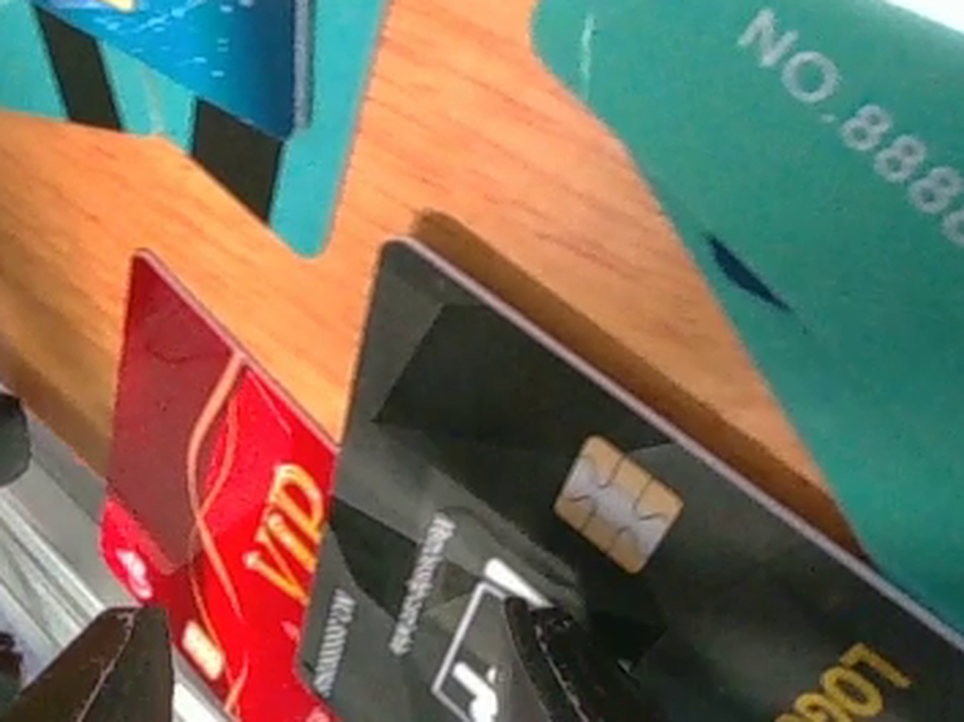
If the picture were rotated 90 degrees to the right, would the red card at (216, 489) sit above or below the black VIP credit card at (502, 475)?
above
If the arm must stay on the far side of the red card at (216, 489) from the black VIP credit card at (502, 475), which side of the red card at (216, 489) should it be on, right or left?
left
